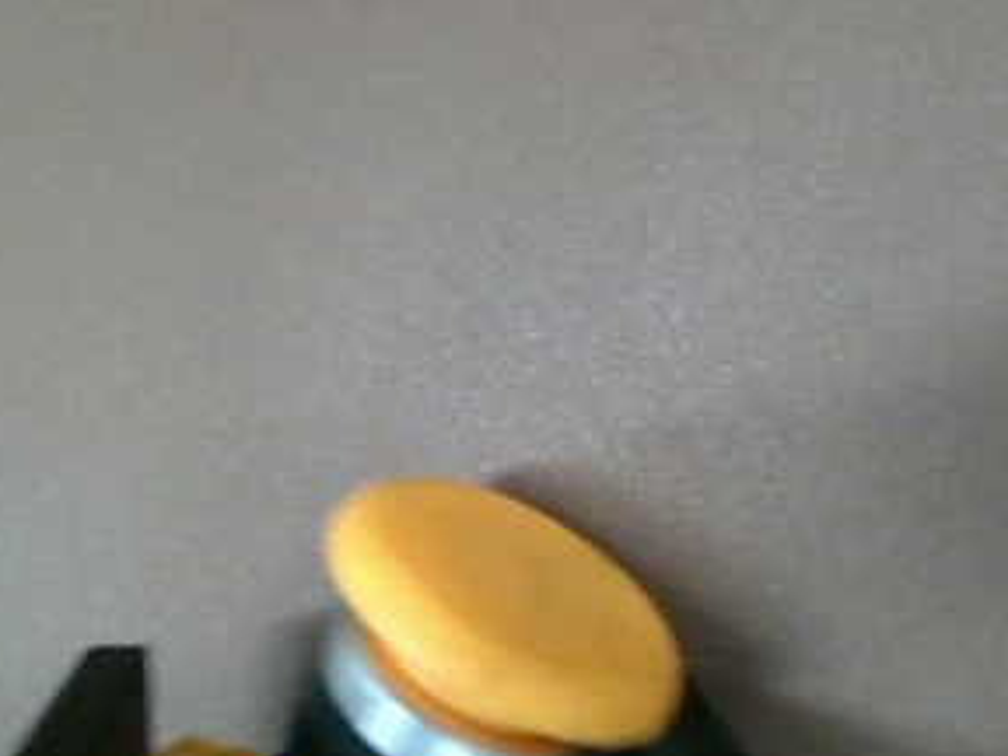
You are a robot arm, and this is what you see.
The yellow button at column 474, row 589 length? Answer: around 1.5 inches
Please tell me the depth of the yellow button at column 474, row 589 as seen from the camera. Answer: around 5.2 inches
